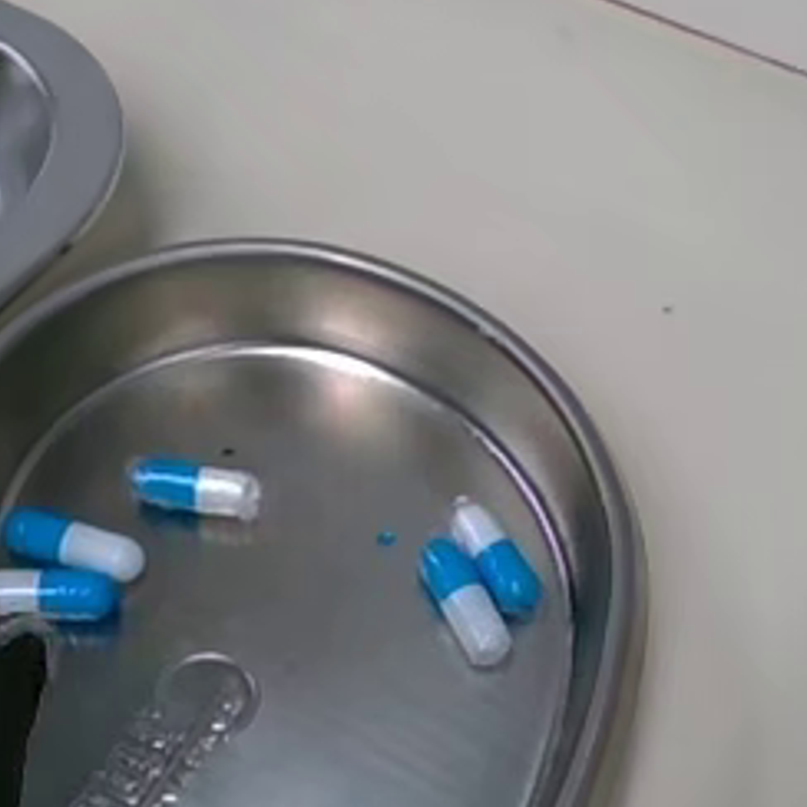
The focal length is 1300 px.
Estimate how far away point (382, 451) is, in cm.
21.0
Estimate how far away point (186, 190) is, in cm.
24.6
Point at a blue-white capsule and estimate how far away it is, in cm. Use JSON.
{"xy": [34, 534], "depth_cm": 19.9}
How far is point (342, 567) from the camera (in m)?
0.20
